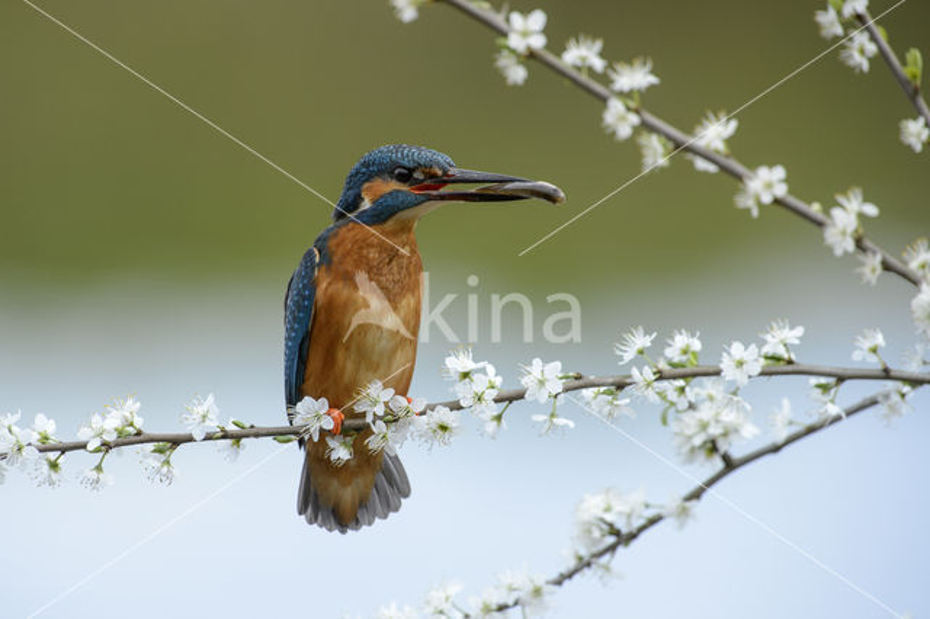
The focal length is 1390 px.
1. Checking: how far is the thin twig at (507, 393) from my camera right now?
51.7 centimeters
